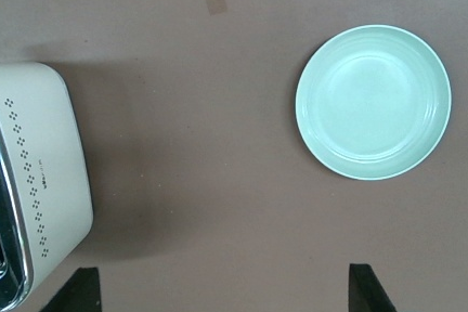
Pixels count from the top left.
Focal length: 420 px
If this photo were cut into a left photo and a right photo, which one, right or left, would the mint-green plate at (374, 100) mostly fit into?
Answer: right
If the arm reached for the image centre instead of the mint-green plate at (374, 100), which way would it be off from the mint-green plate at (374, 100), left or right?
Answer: left
